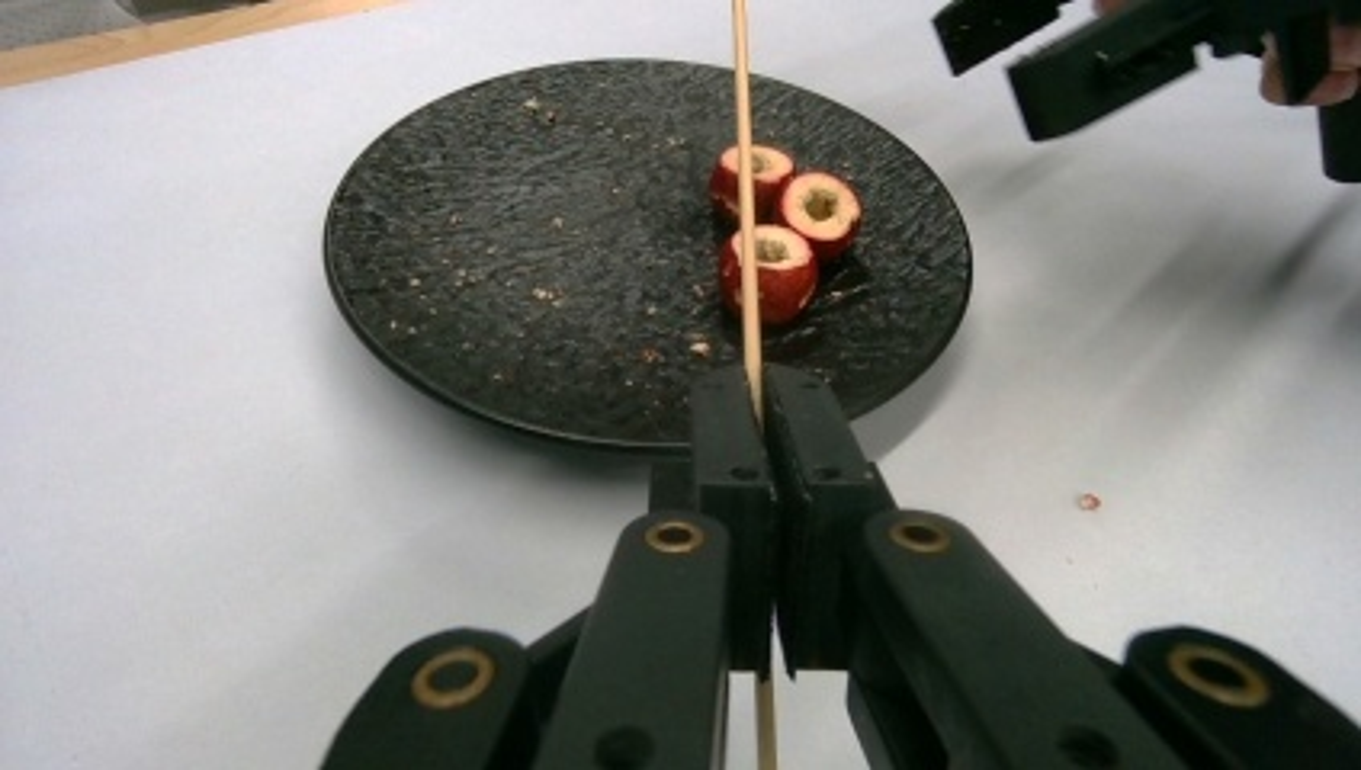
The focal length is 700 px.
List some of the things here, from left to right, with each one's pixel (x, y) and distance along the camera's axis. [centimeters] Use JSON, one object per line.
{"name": "black plate", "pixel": [534, 251], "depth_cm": 22.9}
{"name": "red hawthorn fruit", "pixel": [771, 168], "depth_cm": 24.4}
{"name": "red hawthorn fruit", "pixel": [788, 271], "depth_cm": 20.3}
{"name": "red hawthorn fruit", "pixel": [820, 206], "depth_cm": 23.5}

